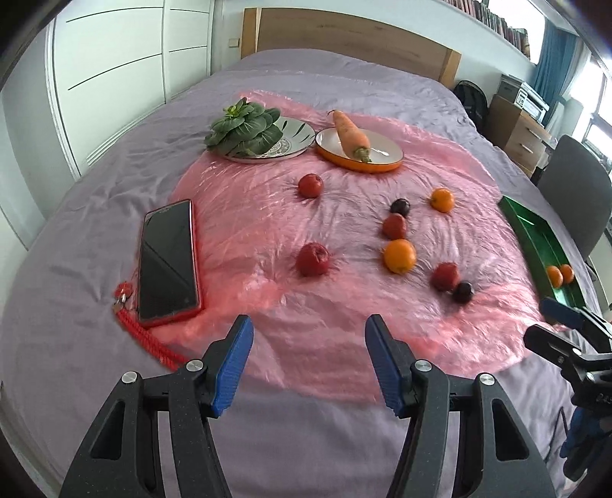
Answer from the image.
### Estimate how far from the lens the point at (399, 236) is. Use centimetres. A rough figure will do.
27 centimetres

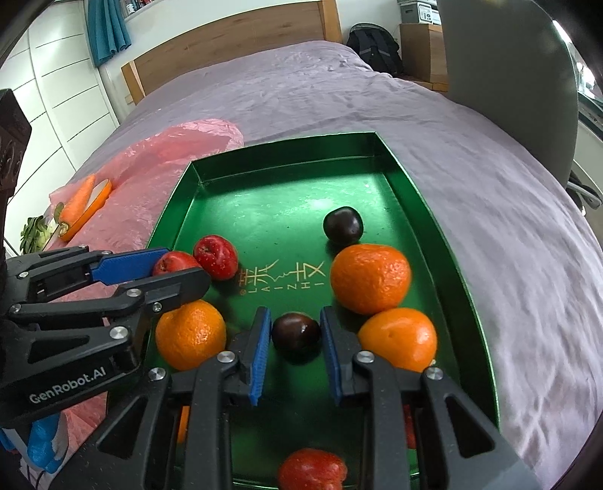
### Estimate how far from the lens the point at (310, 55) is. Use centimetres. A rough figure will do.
85 centimetres

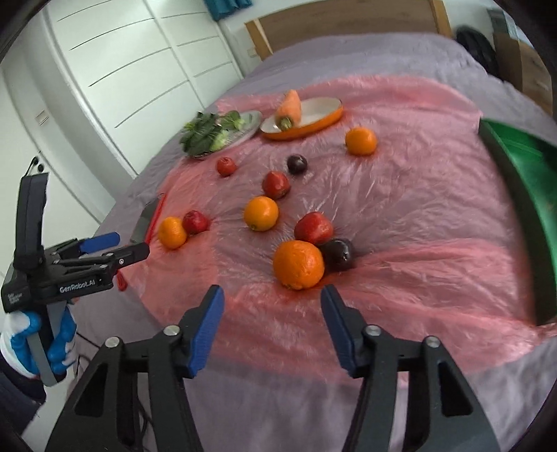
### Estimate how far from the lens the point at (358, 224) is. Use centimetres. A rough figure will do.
18 centimetres

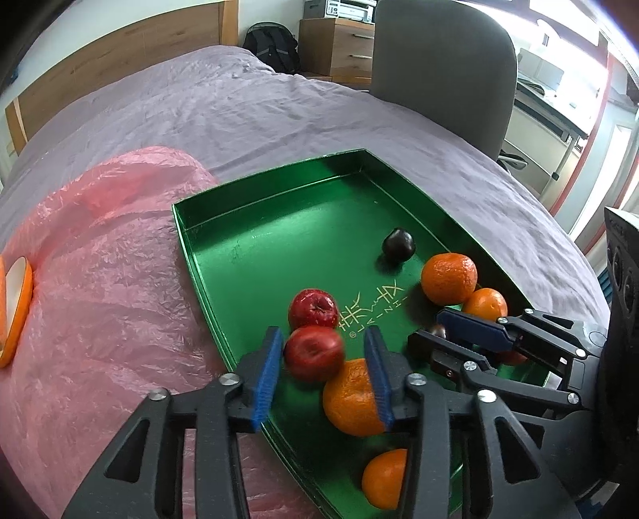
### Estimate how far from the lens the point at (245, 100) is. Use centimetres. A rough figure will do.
47 centimetres

